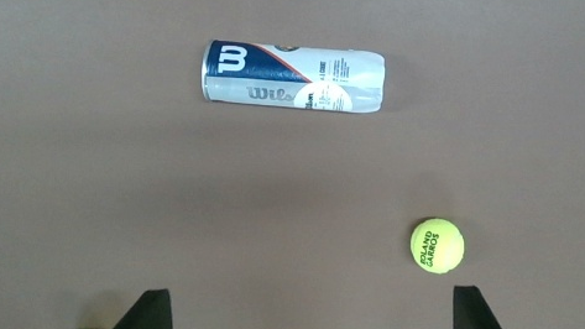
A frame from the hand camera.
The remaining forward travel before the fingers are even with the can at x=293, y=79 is 0.399 m.
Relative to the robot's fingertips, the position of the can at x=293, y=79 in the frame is higher.
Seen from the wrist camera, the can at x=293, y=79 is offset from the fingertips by 0.044 m left.
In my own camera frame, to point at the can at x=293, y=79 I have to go up.
